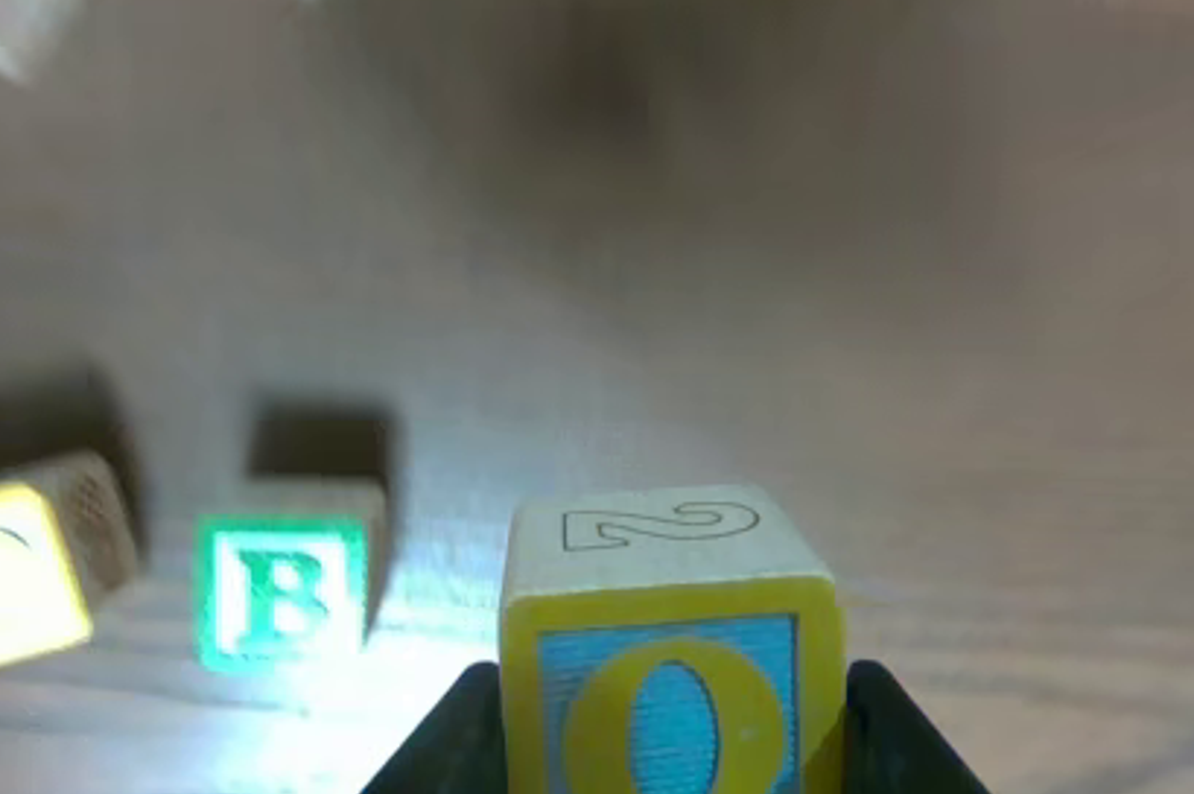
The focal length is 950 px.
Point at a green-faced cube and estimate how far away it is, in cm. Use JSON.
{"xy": [281, 579], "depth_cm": 17.6}
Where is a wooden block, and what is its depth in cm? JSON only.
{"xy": [669, 617], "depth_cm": 8.1}
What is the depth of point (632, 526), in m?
0.10
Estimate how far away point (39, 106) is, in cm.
18.8
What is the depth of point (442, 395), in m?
0.21
